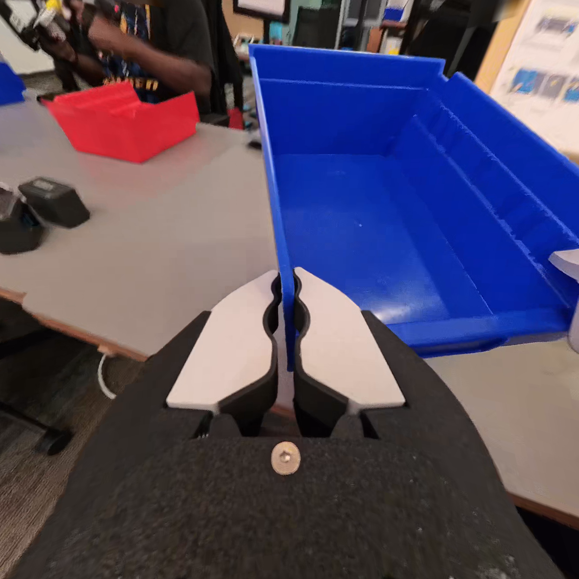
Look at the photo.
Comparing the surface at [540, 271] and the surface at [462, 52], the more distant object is the surface at [462, 52].
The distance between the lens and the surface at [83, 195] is 0.484 metres.
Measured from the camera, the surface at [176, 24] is 0.830 metres away.
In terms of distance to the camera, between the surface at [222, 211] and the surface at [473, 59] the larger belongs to the surface at [473, 59].
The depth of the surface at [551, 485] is 0.209 metres.
